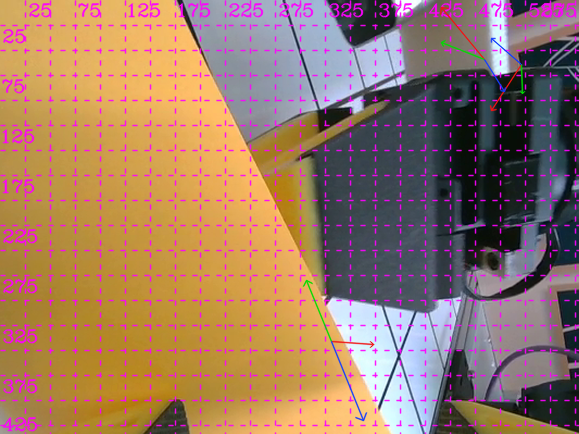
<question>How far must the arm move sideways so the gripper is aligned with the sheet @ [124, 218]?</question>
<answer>Roughly 4 centimetres left for the sheet @ [124, 218].</answer>
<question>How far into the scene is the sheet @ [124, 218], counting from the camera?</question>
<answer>Estimated at 8 centimetres.</answer>
